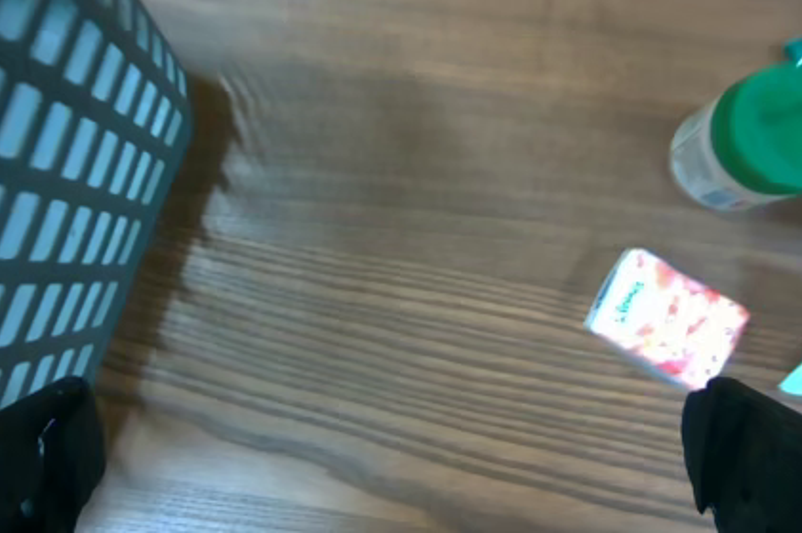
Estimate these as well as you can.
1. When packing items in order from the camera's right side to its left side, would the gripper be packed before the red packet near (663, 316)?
No
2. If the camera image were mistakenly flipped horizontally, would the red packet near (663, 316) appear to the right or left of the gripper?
Left
